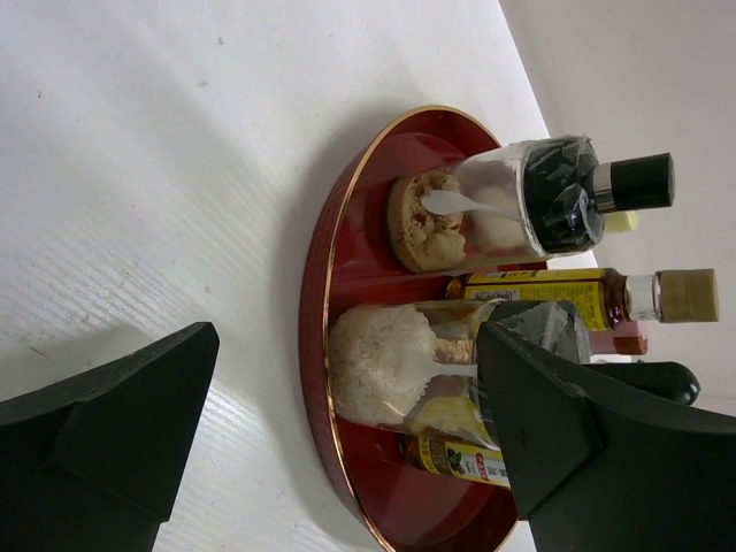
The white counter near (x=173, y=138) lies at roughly 178 millimeters from the camera.
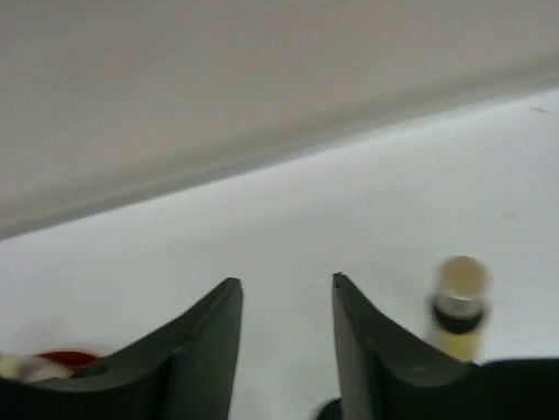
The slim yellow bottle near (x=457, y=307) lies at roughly 240 millimeters from the camera.
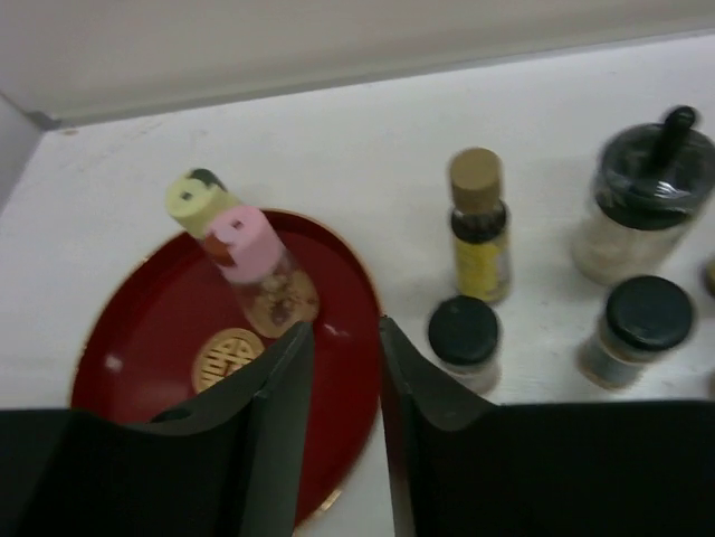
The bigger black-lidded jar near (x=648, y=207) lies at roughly 242 millimeters from the camera.
